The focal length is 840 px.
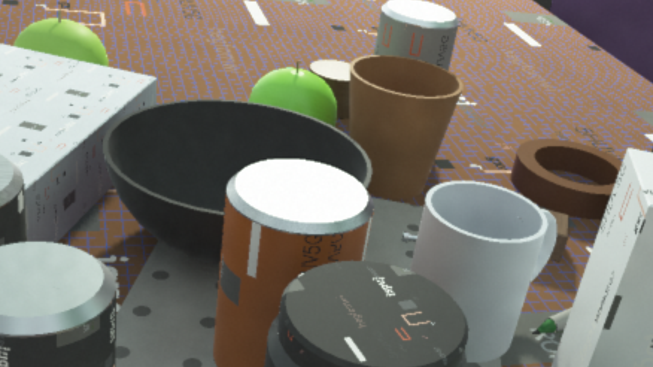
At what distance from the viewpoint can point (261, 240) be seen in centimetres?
40.0

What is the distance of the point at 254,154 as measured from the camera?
63.7cm

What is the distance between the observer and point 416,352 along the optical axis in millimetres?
326

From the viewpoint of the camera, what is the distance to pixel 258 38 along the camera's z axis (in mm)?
978

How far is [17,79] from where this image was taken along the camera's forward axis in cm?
63.1
